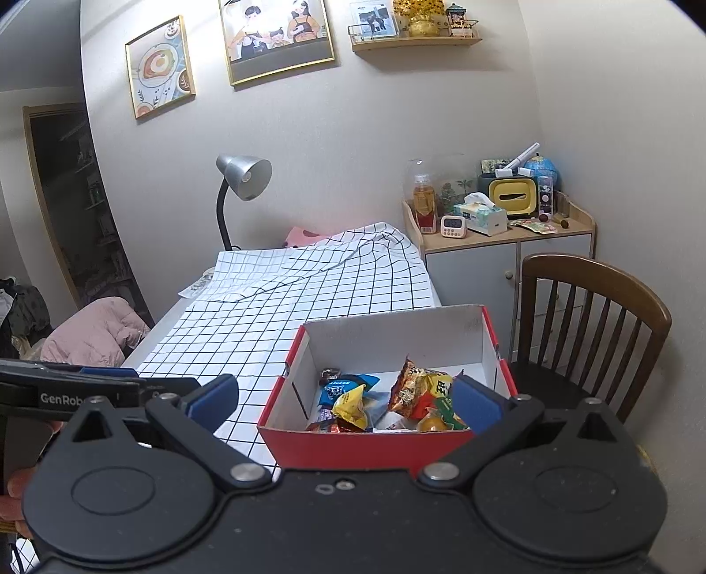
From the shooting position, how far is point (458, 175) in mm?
1073

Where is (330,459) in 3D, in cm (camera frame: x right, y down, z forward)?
(-1.8, 17.4, 33.2)

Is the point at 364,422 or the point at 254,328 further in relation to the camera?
the point at 254,328

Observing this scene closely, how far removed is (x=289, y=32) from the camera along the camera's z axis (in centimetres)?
84.7

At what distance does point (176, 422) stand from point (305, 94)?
3.889 ft

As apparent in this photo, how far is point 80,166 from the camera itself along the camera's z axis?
228.4cm

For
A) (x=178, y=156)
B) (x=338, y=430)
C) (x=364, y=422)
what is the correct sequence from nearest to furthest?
(x=338, y=430) < (x=364, y=422) < (x=178, y=156)

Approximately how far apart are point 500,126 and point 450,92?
0.730 ft

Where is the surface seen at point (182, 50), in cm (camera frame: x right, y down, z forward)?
(-62.4, -95.1, 85.6)

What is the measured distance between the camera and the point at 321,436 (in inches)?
12.05

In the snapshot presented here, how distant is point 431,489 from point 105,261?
158.86 inches

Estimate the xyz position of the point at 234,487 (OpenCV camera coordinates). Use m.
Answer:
(-0.021, 0.034, 0.051)

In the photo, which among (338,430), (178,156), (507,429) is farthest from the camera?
(178,156)

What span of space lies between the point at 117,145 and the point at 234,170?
0.75 meters

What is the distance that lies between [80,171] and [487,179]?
3.61 m

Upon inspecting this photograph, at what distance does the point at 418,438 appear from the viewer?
285 millimetres

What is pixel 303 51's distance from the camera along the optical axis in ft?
2.92

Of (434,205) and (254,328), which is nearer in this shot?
(254,328)

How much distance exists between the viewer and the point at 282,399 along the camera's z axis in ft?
1.28

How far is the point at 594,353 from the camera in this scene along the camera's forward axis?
66.7 centimetres

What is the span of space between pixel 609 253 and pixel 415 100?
81.8cm

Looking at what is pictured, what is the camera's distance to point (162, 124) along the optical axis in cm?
101.5
